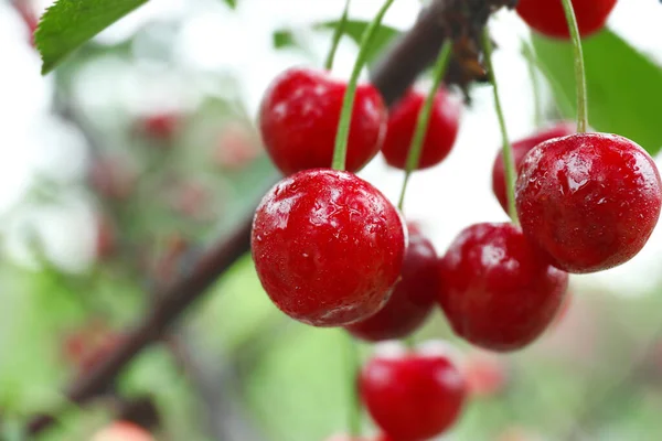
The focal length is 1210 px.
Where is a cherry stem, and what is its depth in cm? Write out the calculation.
Pixel: (504, 132)
Edges: (487, 29), (515, 223)
Apparent size = √((515 − 487)² + (223 − 29)²) = 196 px
Real size ≈ 2.9 cm
Depth = focal length × real size ÷ apparent size = 1210 × 2.9 ÷ 196 = 17.9 cm
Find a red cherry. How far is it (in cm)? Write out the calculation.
Pixel: (328, 247)
Edges: (290, 176), (365, 318)
Apparent size = √((365 − 290)² + (318 − 176)²) = 161 px
Real size ≈ 2.1 cm
Depth = focal length × real size ÷ apparent size = 1210 × 2.1 ÷ 161 = 15.8 cm
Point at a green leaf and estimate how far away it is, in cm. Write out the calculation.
Pixel: (358, 32)
Edges: (316, 25), (388, 42)
Apparent size = √((388 − 316)² + (42 − 25)²) = 74 px
Real size ≈ 1.5 cm
Depth = focal length × real size ÷ apparent size = 1210 × 1.5 ÷ 74 = 24.5 cm
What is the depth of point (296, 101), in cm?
17.9
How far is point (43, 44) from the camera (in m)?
0.176
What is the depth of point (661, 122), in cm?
21.4
